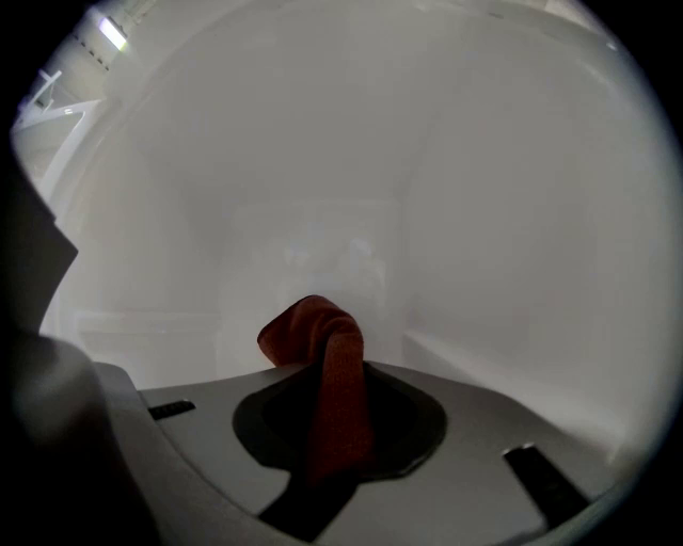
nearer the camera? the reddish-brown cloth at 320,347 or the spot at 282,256 reddish-brown cloth at 320,347
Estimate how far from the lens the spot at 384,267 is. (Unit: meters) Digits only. 0.15
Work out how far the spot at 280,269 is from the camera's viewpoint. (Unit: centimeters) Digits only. 16
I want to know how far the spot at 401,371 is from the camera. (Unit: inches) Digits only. 3
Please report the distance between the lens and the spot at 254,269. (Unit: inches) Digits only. 6
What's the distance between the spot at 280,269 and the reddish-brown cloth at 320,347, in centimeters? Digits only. 9
